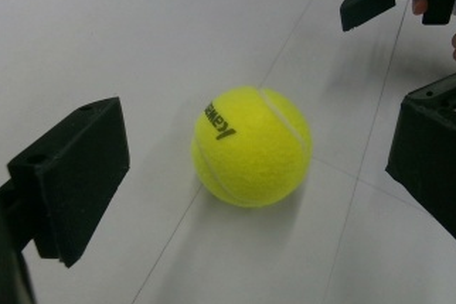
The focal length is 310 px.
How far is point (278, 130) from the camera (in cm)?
14.7
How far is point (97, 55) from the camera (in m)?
0.232
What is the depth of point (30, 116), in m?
0.197
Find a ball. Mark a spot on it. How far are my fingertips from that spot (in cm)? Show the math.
Where the fingertips would meet: pixel (252, 126), depth ≈ 10.8 cm
Ball: pixel (252, 146), depth ≈ 14.4 cm
Ahead = object depth − fingertip depth = 14.4 − 10.8 = 3.6 cm
Right of the fingertips ≈ 0.2 cm
Down from the fingertips ≈ 0.7 cm
Straight-line distance = √(ahead² + right² + down²) = √(3.6² + 0.2² + 0.7²) = 3.7 cm
